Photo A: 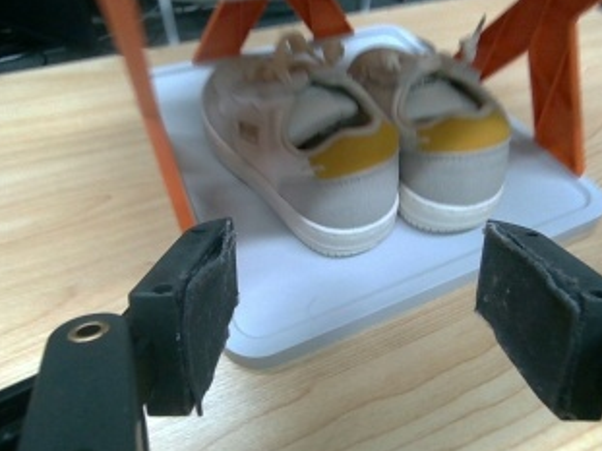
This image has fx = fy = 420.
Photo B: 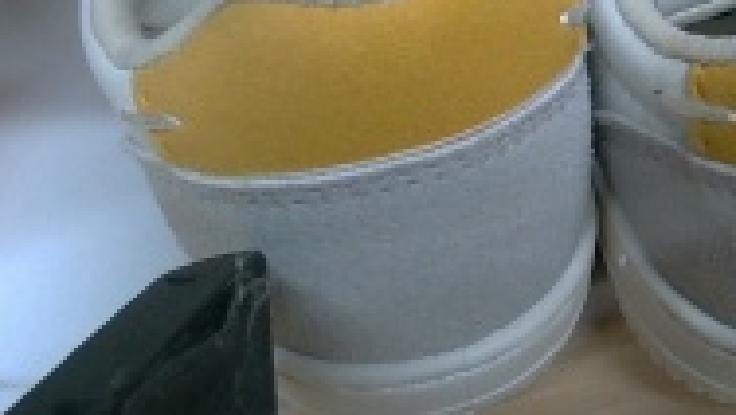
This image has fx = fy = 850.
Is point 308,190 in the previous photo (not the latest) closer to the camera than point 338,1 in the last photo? nope
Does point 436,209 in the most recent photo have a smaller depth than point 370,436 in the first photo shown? yep
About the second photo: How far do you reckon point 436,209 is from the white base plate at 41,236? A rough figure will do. about 10 cm
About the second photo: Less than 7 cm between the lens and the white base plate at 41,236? nope
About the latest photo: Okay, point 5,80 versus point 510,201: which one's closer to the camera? point 510,201
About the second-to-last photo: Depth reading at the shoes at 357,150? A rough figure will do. about 19 cm
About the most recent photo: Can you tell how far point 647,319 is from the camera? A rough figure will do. about 11 cm
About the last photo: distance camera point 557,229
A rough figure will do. about 10 cm
